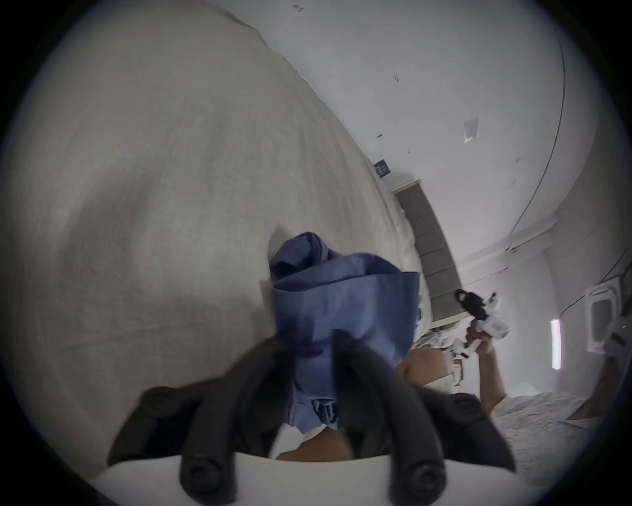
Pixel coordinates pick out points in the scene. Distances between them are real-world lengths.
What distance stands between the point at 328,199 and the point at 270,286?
0.579 feet

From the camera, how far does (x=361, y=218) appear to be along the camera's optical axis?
1.239 feet

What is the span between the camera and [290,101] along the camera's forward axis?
0.948 feet

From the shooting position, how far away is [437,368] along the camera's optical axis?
17.87 inches

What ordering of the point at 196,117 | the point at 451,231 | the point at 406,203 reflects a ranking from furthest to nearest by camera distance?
the point at 451,231
the point at 406,203
the point at 196,117

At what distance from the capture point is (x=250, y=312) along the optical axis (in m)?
0.10

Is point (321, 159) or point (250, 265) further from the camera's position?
point (321, 159)

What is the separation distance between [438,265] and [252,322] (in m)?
1.41

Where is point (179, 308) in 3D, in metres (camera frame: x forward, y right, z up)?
(0.070, -0.064, -0.026)

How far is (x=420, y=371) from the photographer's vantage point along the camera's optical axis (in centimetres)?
46.1

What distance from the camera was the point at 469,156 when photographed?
4.010 ft

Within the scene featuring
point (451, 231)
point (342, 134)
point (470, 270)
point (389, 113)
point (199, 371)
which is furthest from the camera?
point (470, 270)

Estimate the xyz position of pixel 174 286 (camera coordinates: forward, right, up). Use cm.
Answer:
(7.2, -6.7, -1.5)

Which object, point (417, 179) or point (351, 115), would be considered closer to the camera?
point (351, 115)

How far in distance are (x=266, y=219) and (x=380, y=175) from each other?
5.197ft

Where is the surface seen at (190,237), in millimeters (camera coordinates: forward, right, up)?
(85, -68, 9)

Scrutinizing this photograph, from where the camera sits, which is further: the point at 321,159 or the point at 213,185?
the point at 321,159

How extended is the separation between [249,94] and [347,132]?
2.748ft

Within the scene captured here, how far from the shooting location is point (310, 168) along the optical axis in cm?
24.5

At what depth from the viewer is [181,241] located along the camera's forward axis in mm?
81

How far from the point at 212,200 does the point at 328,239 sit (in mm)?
141

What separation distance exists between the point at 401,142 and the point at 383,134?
174 millimetres

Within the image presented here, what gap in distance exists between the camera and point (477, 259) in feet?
12.75
